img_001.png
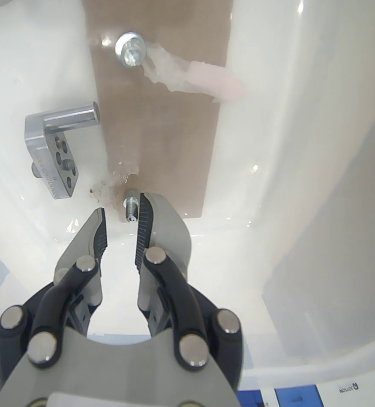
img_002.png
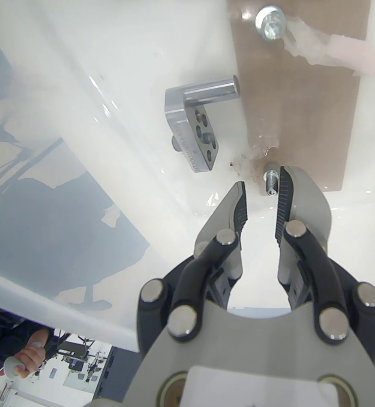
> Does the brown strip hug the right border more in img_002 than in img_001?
Yes.
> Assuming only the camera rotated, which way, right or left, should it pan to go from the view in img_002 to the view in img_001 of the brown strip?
Right.
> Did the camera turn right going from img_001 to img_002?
No.
